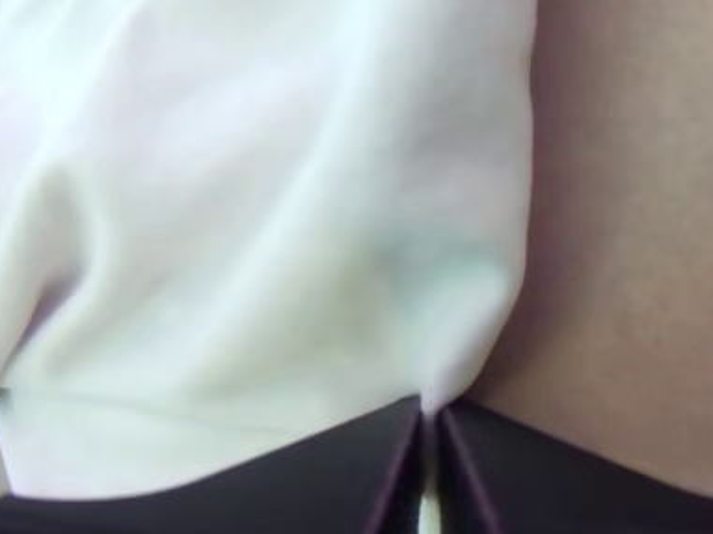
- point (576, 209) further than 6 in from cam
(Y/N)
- N
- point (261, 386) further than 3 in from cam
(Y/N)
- Y
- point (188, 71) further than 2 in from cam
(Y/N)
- Y
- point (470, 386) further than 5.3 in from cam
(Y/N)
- N
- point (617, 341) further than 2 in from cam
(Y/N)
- Y
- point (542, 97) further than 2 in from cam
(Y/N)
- Y
